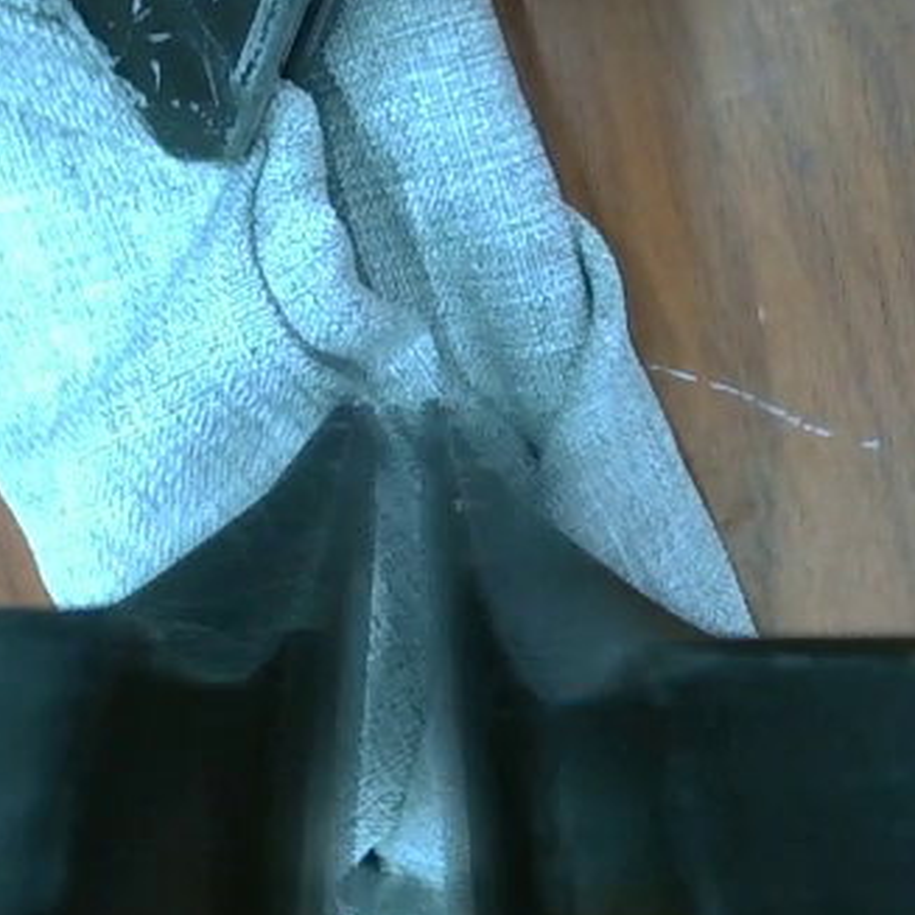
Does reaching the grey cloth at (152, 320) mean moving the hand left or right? left
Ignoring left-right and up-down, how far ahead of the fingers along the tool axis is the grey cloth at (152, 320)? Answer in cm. Close to 0.8 cm.
